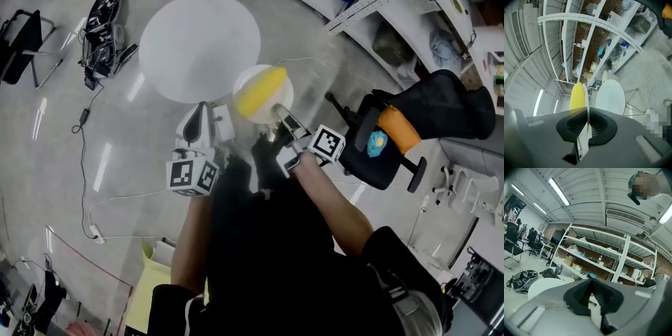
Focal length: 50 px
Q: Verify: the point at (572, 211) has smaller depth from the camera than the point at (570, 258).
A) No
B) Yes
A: A) No
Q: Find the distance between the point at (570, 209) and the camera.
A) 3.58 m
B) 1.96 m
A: B) 1.96 m
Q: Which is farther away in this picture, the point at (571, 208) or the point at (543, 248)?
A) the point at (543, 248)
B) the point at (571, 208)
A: A) the point at (543, 248)
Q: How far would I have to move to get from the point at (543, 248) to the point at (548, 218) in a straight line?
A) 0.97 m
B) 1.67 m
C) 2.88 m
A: C) 2.88 m
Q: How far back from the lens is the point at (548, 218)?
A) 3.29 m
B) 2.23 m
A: A) 3.29 m
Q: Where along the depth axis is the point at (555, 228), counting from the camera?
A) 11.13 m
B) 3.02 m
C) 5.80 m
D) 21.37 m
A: B) 3.02 m
